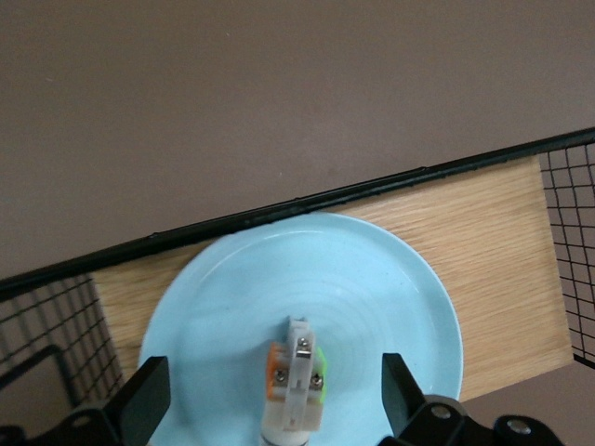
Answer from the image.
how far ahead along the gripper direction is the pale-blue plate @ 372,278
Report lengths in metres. Approximately 0.060 metres.
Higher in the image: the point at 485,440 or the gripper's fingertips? The gripper's fingertips.
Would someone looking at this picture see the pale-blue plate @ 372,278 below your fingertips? No.
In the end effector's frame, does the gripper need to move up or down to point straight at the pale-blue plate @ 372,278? Up.
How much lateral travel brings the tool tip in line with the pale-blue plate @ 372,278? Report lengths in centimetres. Right by 5.4 centimetres.
